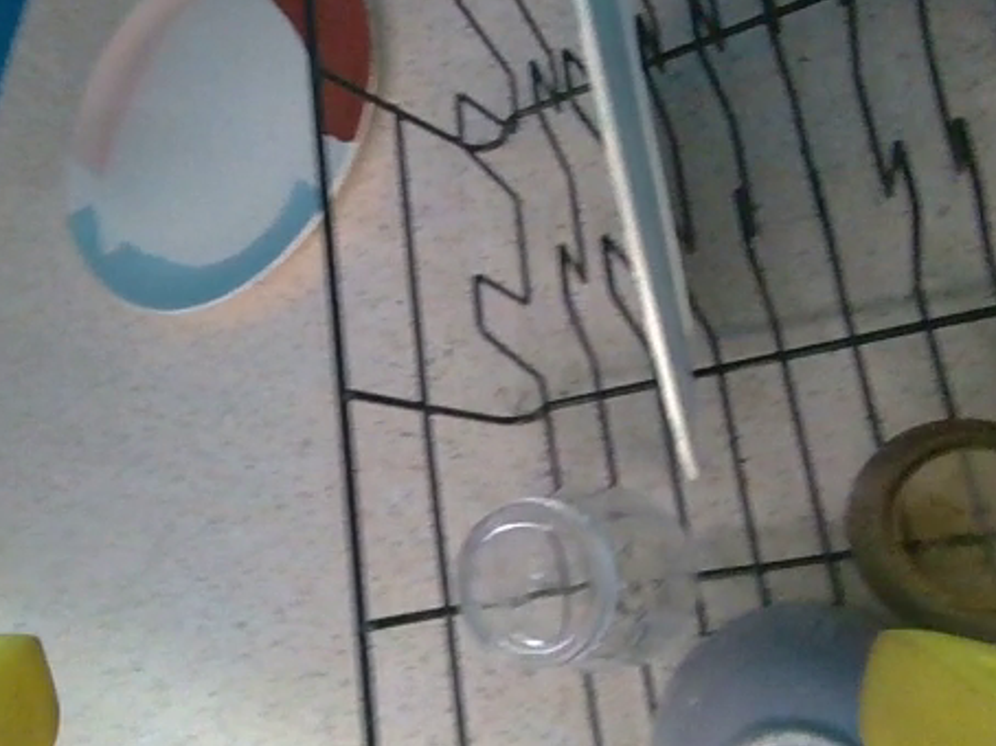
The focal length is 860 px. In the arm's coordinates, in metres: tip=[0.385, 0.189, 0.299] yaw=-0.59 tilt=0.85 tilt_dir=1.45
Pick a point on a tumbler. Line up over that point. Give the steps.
Tumbler: pixel (571, 582)
Where the gripper would land: (763, 624)
Error right in the picture ≈ -0.053 m
Error up in the picture ≈ 0.014 m
Picture right, in the arm's axes = (cos(yaw), sin(yaw)) = (cos(-0.59), sin(-0.59)) = (0.831, -0.556)
Picture up, in the arm's axes = (-sin(yaw), cos(yaw)) = (0.556, 0.831)
Move = error right · picture right + error up · picture up = -0.053 · (0.831, -0.556) + 0.014 · (0.556, 0.831) = (-0.036, 0.041) m
Target = tip + move = (0.385, 0.189) + (-0.036, 0.041) = (0.349, 0.230) m
Length of the move = √((-0.036)² + 0.041²) = 0.055 m
Lined up before moving (within 0.02 m)? 0.055 ≥ 0.02, so no
